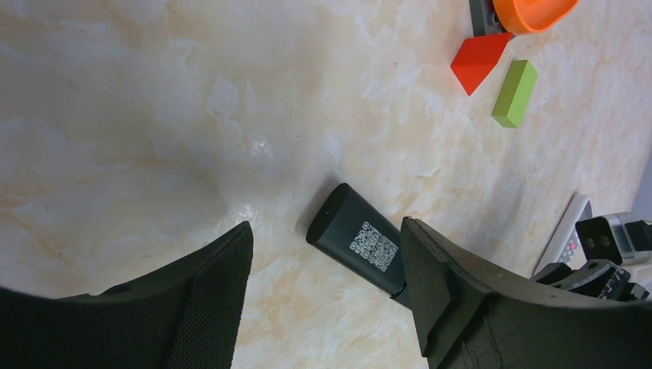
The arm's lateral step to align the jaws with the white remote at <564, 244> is 28.9 cm to the right.
